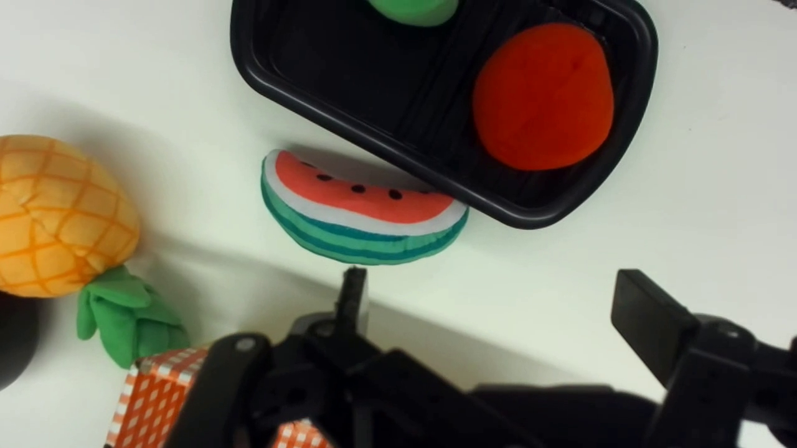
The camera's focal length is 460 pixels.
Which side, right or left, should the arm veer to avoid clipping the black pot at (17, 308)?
right
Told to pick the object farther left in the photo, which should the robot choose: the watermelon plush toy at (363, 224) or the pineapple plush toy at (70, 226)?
the pineapple plush toy
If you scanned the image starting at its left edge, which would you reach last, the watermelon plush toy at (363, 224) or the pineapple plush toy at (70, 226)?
the watermelon plush toy
